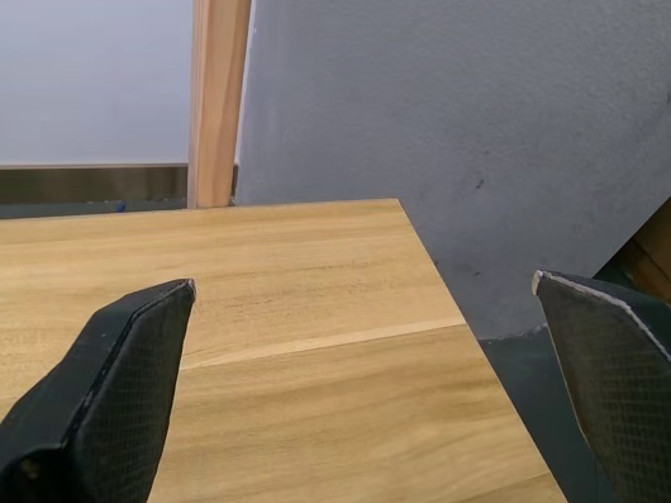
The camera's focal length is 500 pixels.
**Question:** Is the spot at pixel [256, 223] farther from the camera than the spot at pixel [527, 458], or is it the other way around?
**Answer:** The spot at pixel [256, 223]

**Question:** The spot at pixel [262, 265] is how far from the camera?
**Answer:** Around 286 mm

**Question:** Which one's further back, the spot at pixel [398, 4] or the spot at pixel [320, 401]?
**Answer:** The spot at pixel [398, 4]

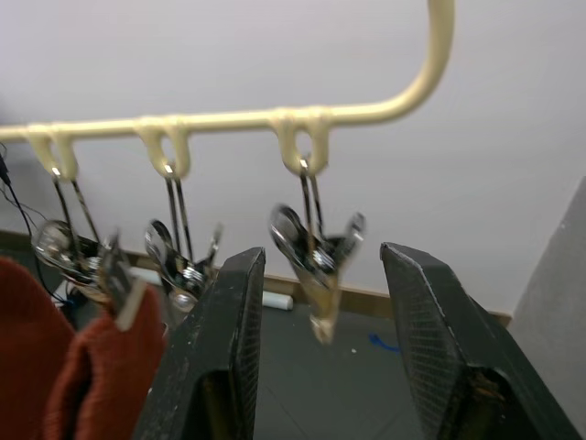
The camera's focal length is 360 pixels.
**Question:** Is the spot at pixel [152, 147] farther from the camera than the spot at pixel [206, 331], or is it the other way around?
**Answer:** The spot at pixel [152, 147]

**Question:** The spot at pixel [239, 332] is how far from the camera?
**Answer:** Around 66 mm

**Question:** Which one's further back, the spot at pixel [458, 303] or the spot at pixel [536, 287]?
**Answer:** The spot at pixel [536, 287]

